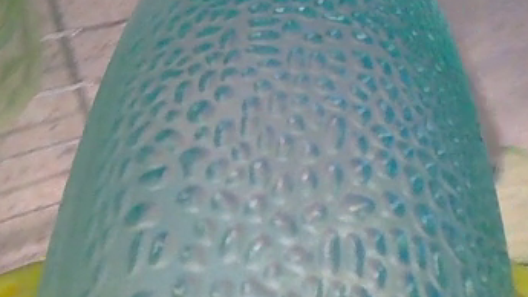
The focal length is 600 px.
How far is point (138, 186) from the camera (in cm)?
6.3
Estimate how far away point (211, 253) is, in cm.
5.7
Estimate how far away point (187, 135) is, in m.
0.065
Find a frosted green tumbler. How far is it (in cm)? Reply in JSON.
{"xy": [277, 274], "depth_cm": 5.6}
